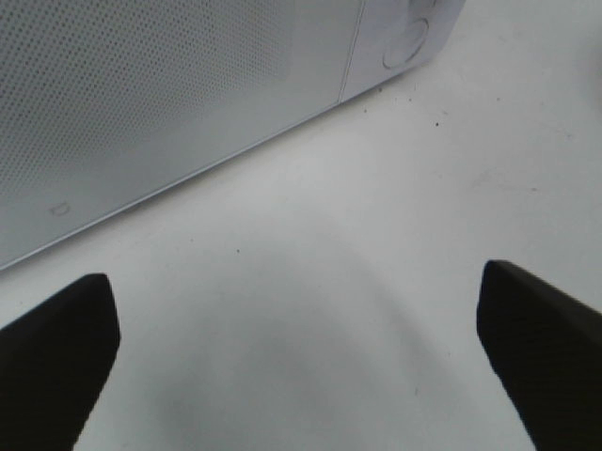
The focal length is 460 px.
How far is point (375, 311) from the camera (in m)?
0.256
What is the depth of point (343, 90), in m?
0.298
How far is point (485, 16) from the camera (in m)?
0.390
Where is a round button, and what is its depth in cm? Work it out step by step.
Pixel: (404, 46)
Endpoints: (385, 65), (427, 23)
Size in the image = sqrt((427 - 385)^2 + (65 - 23)^2) = 59 px
True size ≈ 3.7 cm
Distance = focal length * true size / size in the image = 460 * 3.7 / 59 = 28.8 cm
